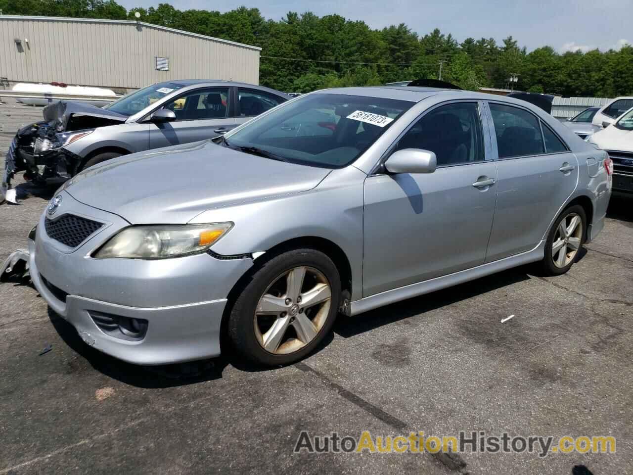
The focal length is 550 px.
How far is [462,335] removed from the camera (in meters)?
3.87

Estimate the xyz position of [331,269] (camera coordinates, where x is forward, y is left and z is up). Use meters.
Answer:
(3.24, -0.09, -0.19)

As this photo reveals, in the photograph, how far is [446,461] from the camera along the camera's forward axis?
2.54 meters

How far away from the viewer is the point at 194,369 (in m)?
3.09

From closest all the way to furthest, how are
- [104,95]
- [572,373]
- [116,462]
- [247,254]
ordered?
[116,462] < [247,254] < [572,373] < [104,95]

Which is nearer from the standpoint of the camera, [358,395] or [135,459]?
[135,459]

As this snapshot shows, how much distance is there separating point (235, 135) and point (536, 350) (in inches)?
106

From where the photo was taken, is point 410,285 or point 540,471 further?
point 410,285

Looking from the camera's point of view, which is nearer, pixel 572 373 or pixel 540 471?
pixel 540 471

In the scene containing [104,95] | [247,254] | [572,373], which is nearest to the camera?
[247,254]

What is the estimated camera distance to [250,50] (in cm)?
4316

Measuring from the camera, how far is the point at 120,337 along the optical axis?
2797 millimetres

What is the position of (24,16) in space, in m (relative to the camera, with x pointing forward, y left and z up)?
(35.00, 18.64, 14.09)

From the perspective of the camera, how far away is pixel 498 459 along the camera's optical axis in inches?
102

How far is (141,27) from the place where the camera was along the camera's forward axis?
36094 mm

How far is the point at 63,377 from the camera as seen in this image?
118 inches

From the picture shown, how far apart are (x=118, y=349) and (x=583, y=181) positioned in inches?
163

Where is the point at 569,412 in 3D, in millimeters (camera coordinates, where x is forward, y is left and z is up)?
(2998, -1385, -956)

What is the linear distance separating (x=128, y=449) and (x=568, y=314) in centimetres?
345

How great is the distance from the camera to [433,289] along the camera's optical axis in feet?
12.9

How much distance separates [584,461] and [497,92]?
76.1m

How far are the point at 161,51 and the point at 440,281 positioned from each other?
37528 millimetres

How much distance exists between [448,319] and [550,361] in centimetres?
77
